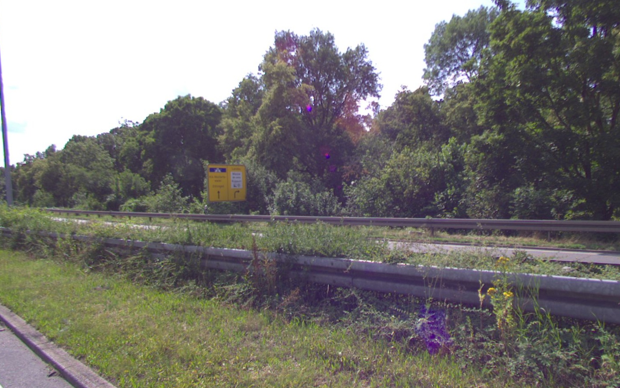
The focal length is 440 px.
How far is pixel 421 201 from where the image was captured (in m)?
21.0

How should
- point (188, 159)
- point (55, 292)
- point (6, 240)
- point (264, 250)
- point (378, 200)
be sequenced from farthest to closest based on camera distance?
point (188, 159)
point (378, 200)
point (6, 240)
point (55, 292)
point (264, 250)

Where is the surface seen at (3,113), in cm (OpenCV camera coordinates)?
(-1020, -261, 1561)

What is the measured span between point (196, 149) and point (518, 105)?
55279 millimetres

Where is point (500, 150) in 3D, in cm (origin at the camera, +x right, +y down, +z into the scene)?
(729, -163, 1636)

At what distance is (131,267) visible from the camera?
25.2ft

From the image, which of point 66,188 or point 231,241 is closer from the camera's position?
point 231,241

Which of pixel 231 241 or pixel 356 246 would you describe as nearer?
pixel 356 246

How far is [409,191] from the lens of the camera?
20428 mm

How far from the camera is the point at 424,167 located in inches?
879

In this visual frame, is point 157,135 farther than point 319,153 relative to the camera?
Yes

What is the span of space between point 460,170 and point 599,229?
30.2ft

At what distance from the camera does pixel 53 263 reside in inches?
397

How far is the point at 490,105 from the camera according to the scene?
15.6 metres

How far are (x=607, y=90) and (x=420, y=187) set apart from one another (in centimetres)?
892

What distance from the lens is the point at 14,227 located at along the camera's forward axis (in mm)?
13874

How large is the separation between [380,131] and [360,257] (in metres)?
50.5

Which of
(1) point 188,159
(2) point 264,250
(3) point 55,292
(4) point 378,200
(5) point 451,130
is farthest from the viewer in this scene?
(1) point 188,159

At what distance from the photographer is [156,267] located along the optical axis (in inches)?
279

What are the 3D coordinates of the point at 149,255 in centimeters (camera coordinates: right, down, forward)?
(-269, 101, 765)

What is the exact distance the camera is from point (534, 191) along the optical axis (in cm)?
1468

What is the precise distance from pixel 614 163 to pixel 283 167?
23759 mm

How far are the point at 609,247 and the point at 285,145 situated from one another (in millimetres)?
24185
